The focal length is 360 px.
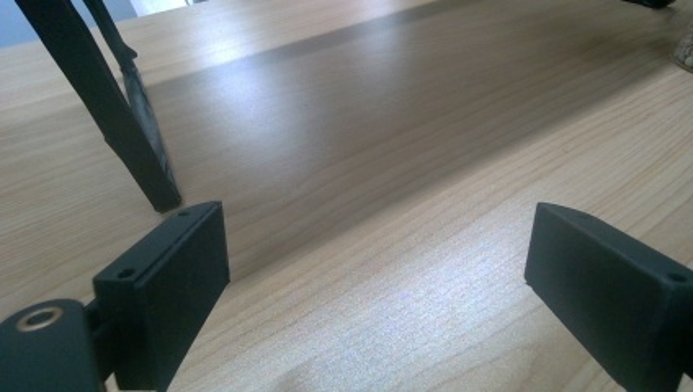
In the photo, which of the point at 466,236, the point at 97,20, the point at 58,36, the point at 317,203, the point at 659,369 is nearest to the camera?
the point at 659,369

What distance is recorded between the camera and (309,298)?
14.8 cm

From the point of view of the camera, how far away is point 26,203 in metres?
0.201

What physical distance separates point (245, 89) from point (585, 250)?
0.258 metres

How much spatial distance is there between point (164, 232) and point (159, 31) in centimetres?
38.6

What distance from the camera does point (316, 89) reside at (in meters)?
0.267

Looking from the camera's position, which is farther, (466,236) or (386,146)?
(386,146)

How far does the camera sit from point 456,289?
145 mm

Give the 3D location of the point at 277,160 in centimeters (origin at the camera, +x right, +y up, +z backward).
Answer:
(-4.1, 2.1, -21.1)

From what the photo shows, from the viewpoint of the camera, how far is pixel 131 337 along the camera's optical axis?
62mm

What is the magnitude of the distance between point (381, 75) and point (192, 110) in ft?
0.474

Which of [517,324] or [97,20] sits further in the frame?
[97,20]

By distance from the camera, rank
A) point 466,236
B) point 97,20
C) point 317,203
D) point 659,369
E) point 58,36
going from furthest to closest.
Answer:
point 97,20 → point 317,203 → point 466,236 → point 58,36 → point 659,369

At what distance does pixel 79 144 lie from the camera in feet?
0.786

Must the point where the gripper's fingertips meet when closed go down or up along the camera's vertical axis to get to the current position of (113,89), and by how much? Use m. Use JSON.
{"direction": "up", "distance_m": 0.049}

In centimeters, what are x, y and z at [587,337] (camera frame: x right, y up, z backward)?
(4.9, -2.9, -7.1)

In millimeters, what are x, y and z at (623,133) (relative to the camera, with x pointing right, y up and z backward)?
(162, 37, -206)

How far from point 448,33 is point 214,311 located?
300 mm

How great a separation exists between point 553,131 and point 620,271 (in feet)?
0.577

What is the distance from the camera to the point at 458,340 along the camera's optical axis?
0.131 metres

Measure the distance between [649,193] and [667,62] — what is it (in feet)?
0.504

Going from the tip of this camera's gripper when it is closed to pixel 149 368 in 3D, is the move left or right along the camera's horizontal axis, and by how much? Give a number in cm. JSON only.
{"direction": "left", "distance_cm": 4.5}

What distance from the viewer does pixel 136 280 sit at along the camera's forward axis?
6.2cm

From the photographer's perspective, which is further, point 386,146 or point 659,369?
point 386,146

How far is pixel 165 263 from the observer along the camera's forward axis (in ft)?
0.226

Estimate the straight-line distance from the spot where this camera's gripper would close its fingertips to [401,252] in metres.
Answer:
0.052

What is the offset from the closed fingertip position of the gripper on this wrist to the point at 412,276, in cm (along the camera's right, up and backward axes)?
(1.9, -2.7, -3.7)
